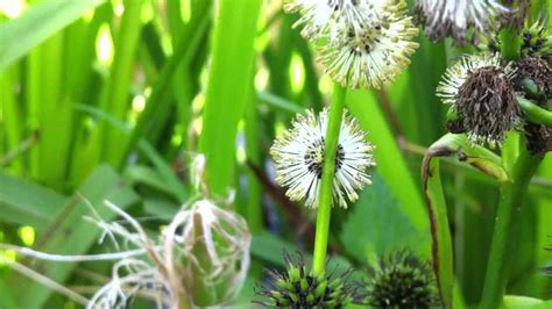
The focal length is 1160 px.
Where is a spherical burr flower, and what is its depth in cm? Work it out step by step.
Pixel: (310, 159)
Opposite edges: (270, 153), (374, 163)
Size in the image = √((374 − 270)² + (163 − 153)²) = 104 px
Real size ≈ 2.1 cm
Distance = focal length × real size ÷ size in the image = 1160 × 2.1 ÷ 104 = 23.4 cm
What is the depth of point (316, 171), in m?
0.23
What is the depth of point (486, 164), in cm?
26.2
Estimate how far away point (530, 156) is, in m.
0.25
